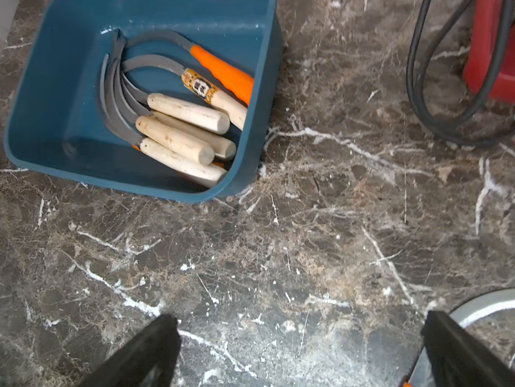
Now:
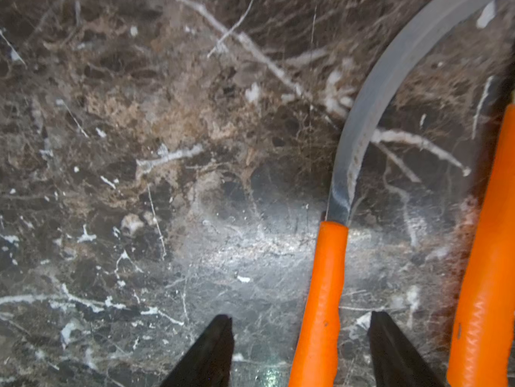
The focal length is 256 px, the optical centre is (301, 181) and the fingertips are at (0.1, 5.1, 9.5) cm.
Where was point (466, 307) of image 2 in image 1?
out of view
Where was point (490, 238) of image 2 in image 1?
out of view
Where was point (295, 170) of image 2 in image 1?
[397, 342]
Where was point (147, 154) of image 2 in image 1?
[316, 293]
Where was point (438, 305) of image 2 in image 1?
out of view
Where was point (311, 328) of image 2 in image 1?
out of view
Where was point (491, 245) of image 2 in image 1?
out of view
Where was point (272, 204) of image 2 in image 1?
[377, 356]
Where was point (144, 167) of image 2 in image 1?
[311, 299]
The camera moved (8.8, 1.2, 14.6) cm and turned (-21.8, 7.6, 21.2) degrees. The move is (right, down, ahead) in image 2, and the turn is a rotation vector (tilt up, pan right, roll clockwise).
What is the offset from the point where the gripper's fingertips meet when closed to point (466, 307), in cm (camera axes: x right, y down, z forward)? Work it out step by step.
Match in image 1: out of view, so can't triangulate
Depth by eye ≈ 13.4 cm
Right of the camera ≈ 8.7 cm
Down from the camera ≈ 6.2 cm
From the fingertips = (right, down, depth) - fingertips = (8.7, 6.2, 13.4) - (0.1, 5.1, 9.5) = (8.6, 1.1, 3.9) cm
Is that point where the fingertips would close? no
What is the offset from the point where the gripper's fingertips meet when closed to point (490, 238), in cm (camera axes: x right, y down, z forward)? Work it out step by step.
Match in image 1: out of view, so can't triangulate
Depth by eye ≈ 12.5 cm
Right of the camera ≈ 9.2 cm
Down from the camera ≈ 2.6 cm
From the fingertips = (right, down, depth) - fingertips = (9.2, 2.6, 12.5) - (0.1, 5.1, 9.5) = (9.1, -2.5, 3.0) cm
Is that point where the fingertips would close? no
